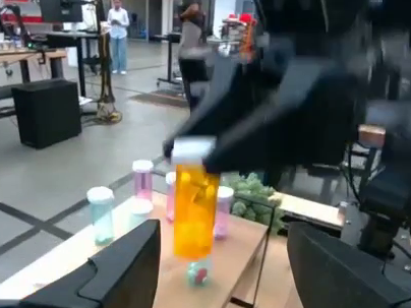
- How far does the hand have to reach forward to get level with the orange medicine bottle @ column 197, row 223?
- 4.8 centimetres
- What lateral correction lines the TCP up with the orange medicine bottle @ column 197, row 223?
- Left: 1.2 centimetres
